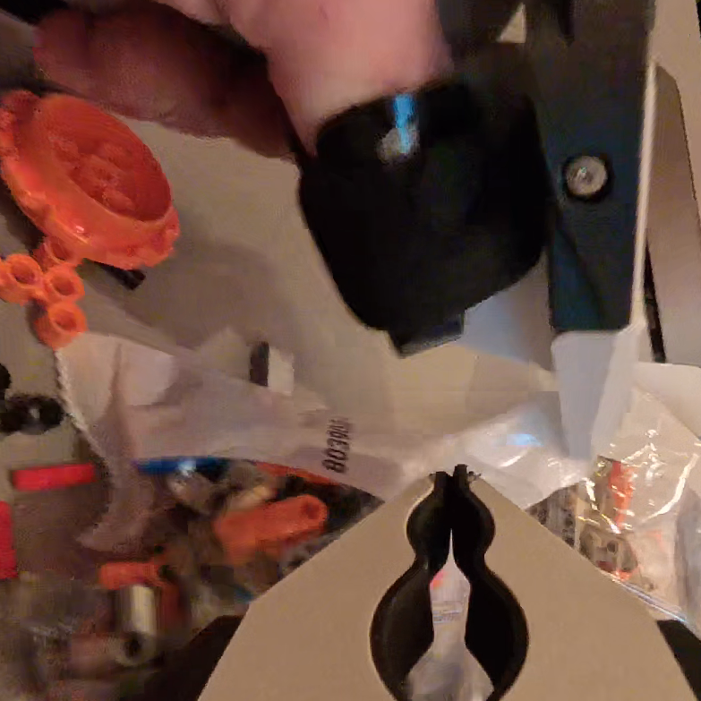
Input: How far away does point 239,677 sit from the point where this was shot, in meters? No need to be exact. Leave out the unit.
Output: 0.08
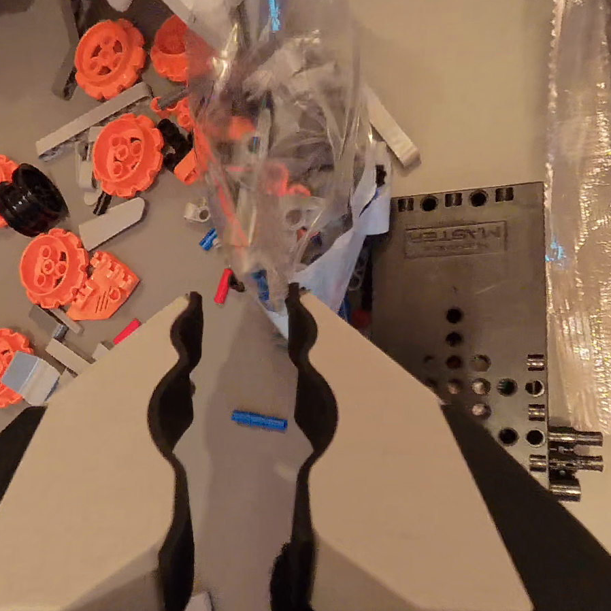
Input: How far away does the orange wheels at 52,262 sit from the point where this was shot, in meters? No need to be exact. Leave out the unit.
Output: 0.26
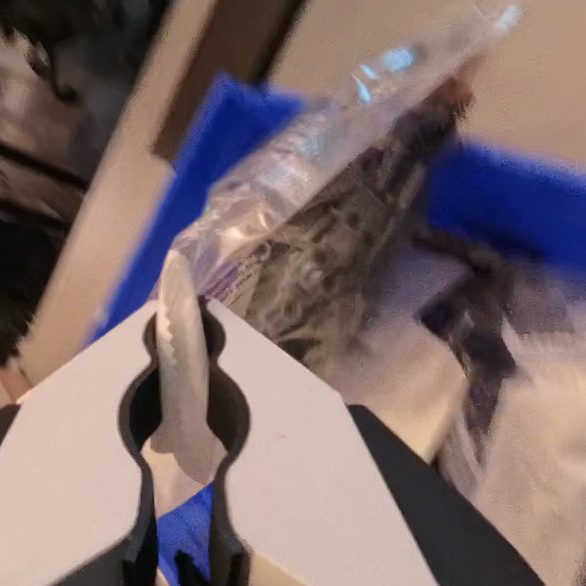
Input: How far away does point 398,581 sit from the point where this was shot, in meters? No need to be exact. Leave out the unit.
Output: 0.07
